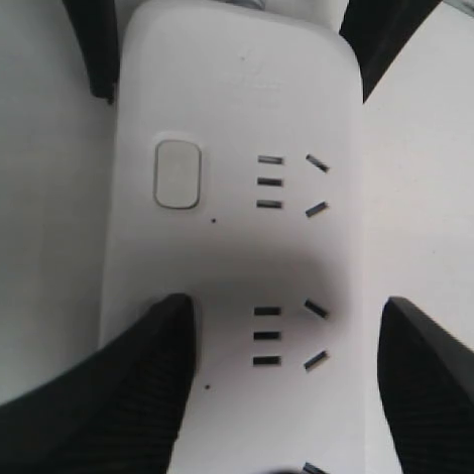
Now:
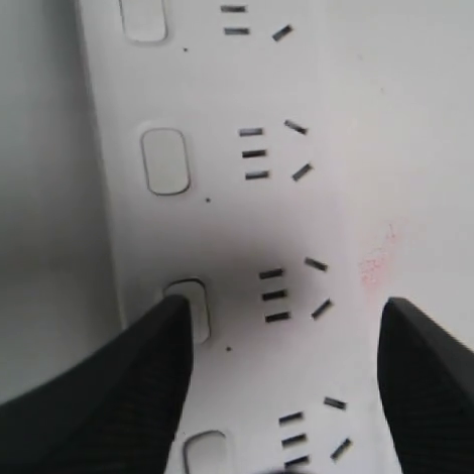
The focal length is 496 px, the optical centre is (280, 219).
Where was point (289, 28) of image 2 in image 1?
[324, 356]
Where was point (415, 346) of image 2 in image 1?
on the gripper
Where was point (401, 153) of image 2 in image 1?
hidden
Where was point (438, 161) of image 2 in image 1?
hidden
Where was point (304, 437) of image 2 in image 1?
out of view
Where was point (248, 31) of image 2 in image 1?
[279, 362]
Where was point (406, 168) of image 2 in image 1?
hidden
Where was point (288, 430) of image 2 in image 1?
out of view
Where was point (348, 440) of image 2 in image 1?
out of view
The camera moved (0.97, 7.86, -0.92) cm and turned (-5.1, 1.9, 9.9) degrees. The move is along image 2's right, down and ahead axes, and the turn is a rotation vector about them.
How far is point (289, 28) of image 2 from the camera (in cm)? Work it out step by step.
In image 1: (324, 356)
Lens distortion: small
Corrected for the turn = (324, 356) rotated by (5.1, -1.9, -9.9) degrees = (325, 301)
Shift in y = 301 - 28 = 273 px
Pixels from centre = 301 - 219 = 82 px
Depth = (focal length × move down - pixels from centre × move ahead) / shift = (496 × 7.86 - 82 × (-0.92)) / 273 = (3898.56 - (-75.44)) / 273 = 3974 / 273 = 14.6 cm
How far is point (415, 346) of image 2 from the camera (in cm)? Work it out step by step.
In image 1: it moves with the camera, so can't triangulate
Depth ≈ 9.4 cm
